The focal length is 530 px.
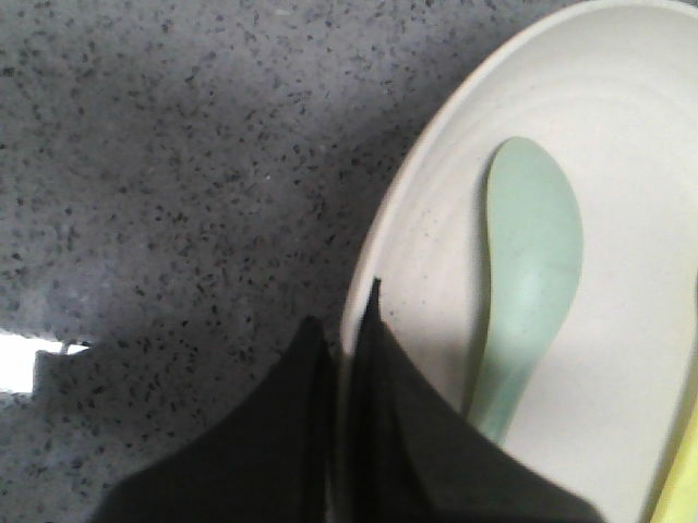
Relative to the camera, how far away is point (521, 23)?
0.198m

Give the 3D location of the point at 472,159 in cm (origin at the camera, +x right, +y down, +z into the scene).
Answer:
(3.8, -2.4, 16.5)

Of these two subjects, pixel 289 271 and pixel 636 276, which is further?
pixel 636 276

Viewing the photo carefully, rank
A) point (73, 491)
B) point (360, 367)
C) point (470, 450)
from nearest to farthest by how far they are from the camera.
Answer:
point (470, 450), point (360, 367), point (73, 491)

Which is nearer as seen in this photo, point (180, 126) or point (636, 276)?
point (180, 126)

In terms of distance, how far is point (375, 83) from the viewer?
0.180m

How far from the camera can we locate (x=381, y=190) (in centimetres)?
17.8

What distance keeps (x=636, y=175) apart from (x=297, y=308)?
0.434ft

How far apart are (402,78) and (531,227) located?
0.066 metres

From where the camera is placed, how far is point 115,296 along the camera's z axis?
0.153 meters

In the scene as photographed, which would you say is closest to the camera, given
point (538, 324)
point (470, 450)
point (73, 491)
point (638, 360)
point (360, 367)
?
point (470, 450)

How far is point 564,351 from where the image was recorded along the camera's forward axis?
0.188m

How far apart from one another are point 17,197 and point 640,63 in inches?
7.60

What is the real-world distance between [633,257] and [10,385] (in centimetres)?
20.5

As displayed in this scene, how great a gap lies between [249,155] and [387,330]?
81 mm

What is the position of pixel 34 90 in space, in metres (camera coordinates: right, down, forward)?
(-0.088, -0.041, 0.151)

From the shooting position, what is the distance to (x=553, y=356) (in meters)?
0.185

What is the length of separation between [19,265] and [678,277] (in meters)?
0.225

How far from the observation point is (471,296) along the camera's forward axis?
0.558 feet

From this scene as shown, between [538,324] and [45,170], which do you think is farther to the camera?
[538,324]

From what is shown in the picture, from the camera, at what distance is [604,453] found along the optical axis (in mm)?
196

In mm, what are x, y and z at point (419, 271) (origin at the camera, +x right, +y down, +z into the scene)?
(20, 10, 157)

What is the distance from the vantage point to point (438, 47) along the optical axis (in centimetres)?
18.8
